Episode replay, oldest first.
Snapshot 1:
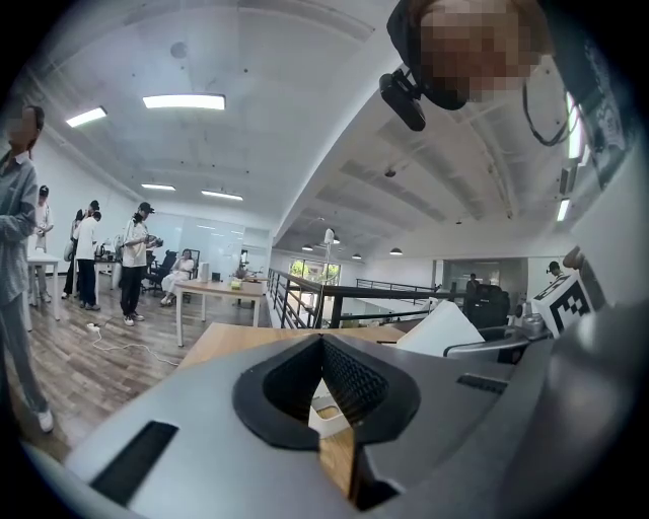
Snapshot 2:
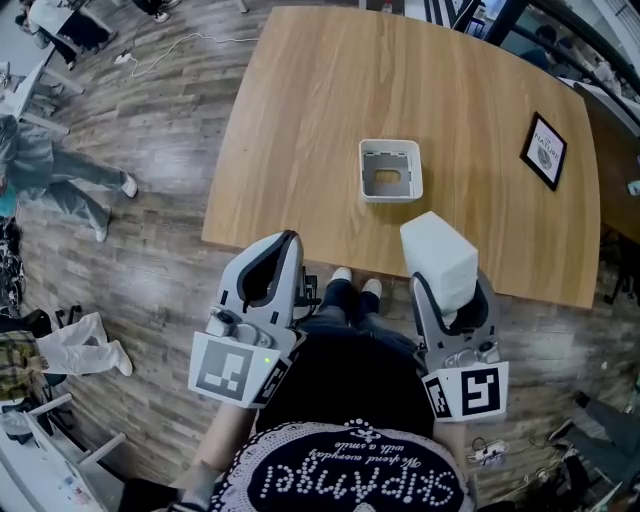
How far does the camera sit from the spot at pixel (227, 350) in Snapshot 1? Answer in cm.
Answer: 49 cm
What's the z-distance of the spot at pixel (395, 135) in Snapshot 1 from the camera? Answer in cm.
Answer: 209 cm
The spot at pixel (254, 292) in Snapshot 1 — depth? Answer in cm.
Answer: 172 cm
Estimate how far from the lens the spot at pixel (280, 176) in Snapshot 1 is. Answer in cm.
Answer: 396 cm
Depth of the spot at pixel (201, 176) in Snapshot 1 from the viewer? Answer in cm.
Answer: 372 cm
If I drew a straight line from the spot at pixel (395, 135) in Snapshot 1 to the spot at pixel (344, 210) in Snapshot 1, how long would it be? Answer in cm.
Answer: 329 cm
